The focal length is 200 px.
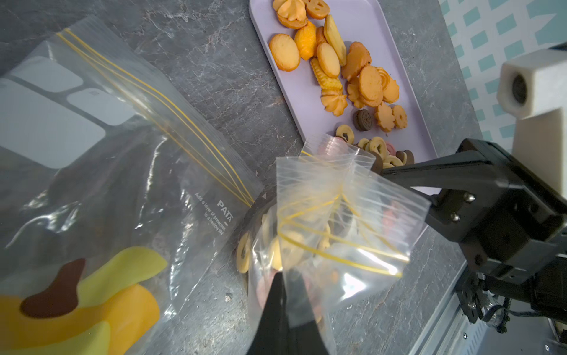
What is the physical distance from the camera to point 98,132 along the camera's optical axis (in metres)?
0.11

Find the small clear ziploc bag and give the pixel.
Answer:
[331,221]

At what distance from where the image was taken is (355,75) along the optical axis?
0.27m

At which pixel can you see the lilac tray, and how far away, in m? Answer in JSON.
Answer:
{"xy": [358, 21], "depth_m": 0.337}

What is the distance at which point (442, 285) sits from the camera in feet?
1.13

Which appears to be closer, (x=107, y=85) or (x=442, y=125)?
(x=107, y=85)

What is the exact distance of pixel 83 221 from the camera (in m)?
0.09

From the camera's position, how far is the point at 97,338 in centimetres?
9.7

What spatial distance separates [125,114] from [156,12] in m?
0.13

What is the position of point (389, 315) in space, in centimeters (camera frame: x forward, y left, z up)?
(27.4, -14.3, -18.6)

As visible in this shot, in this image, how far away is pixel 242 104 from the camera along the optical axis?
0.21 metres

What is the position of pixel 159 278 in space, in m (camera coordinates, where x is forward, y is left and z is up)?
(0.134, 0.086, -0.067)

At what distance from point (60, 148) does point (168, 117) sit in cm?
5.7

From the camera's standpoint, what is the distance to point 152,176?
0.12 meters

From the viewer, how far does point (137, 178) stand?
0.11 metres

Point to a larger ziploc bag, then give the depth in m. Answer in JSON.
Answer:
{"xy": [92, 184], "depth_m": 0.098}

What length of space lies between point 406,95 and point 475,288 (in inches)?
14.35

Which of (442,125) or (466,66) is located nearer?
(442,125)

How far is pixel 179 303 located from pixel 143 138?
4.75 inches

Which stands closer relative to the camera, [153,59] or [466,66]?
[153,59]
